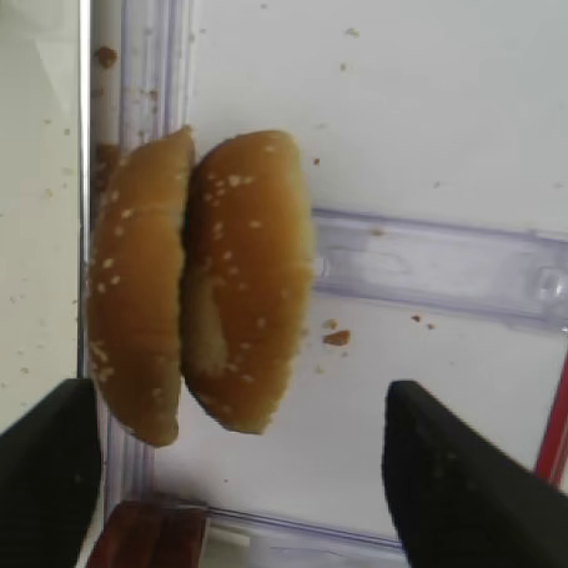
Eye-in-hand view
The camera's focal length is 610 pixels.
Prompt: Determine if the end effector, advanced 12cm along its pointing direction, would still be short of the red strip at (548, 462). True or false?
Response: false

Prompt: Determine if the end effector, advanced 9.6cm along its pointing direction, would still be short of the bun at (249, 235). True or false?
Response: false

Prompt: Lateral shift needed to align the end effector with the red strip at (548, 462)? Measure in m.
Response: right by 0.123m

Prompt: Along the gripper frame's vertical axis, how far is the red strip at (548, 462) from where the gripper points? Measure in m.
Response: down by 0.091m

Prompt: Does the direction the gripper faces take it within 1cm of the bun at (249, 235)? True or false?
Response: false

